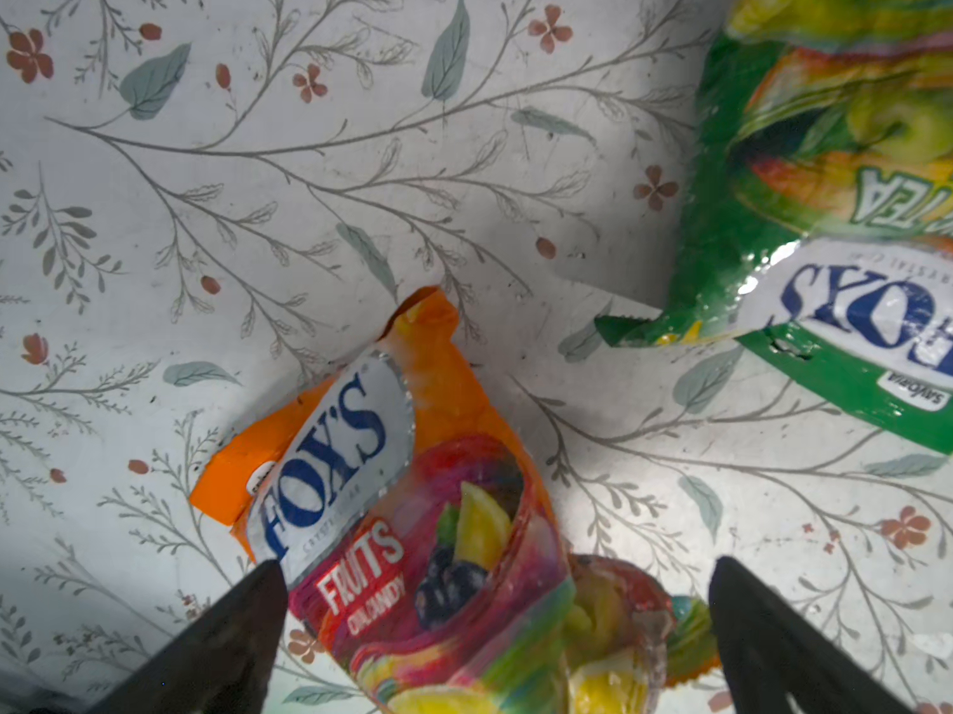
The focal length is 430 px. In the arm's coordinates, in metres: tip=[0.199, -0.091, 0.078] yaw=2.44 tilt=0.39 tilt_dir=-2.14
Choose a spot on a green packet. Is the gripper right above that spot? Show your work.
Green packet: at (896, 195)
Spot straight below the gripper: (505, 464)
Error right in the image ≈ 0.087 m
Error up in the image ≈ 0.080 m
Image right, in the arm's axes = (cos(yaw), sin(yaw)) = (cos(2.44), sin(2.44)) = (-0.764, 0.645)
Image up, in the arm's axes = (-sin(yaw), cos(yaw)) = (-0.645, -0.764)
Move = error right × image right + error up × image up = 0.087 × (-0.764, 0.645) + 0.080 × (-0.645, -0.764) = (-0.118, -0.005) m
Target = tip + move = (0.199, -0.091) + (-0.118, -0.005) = (0.081, -0.096) m
Length of the move = √((-0.118)² + (-0.005)²) = 0.118 m
Lined up (within 0.02 m)? 0.118 ≥ 0.02, so no
